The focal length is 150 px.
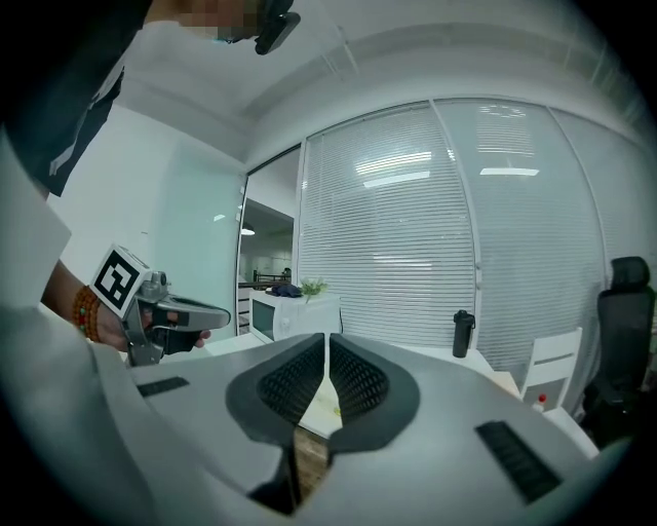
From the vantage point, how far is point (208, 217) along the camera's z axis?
1.341 metres

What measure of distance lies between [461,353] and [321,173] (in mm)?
1408

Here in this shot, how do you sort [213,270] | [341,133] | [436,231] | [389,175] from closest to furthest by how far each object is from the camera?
[436,231]
[389,175]
[341,133]
[213,270]

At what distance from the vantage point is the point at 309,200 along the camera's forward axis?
3.756 feet

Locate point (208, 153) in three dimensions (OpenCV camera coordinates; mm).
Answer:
(-1351, -1193, 1275)

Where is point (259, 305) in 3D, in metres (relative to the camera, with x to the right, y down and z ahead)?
(-0.362, 0.239, 0.746)

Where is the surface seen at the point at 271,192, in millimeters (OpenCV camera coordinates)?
(-878, -1022, 2179)

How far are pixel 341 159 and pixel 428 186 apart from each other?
656 mm

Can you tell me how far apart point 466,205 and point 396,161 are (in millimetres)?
492

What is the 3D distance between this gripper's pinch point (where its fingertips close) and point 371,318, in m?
0.809

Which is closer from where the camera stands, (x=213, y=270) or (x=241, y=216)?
(x=213, y=270)

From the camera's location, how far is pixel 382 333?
2.564ft

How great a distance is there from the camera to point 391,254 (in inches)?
32.06

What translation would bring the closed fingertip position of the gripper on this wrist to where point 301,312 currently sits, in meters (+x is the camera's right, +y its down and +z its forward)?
(-0.102, 0.155, 0.476)

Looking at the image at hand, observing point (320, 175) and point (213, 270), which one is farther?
point (213, 270)

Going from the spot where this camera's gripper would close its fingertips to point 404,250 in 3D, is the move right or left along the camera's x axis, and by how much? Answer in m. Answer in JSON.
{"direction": "right", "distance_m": 0.413}

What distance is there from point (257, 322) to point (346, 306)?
20.34 inches

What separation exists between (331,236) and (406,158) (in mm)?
698

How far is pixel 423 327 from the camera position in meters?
0.683

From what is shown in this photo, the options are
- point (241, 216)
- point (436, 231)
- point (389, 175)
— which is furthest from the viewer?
point (241, 216)

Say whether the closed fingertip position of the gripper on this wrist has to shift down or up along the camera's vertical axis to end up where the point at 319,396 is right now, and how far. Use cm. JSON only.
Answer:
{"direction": "down", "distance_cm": 36.8}

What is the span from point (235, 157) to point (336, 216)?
1.710 meters

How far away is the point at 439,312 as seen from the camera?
2.142 feet

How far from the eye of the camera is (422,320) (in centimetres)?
69.2

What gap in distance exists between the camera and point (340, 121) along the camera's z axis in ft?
3.425

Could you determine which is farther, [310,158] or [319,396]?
[310,158]

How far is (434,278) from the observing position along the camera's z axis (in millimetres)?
687
